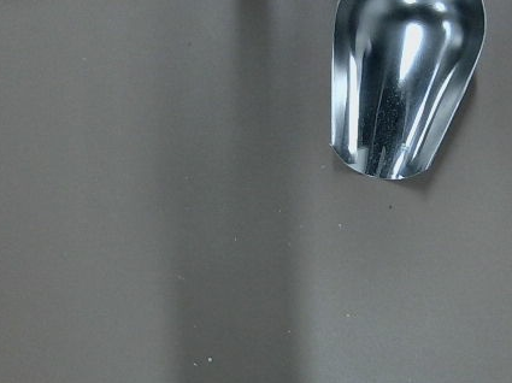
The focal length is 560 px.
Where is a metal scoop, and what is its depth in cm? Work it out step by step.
Location: (408, 35)
Edge pixels: (335, 35), (481, 46)
Size in pixels = sqrt((481 - 335)^2 + (46 - 35)^2) = 146 px
True size: about 9.5 cm
Distance = focal length * true size / size in pixels = 560 * 9.5 / 146 = 36.4 cm
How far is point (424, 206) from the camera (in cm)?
39.2
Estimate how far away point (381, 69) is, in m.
0.373
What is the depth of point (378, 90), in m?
0.374
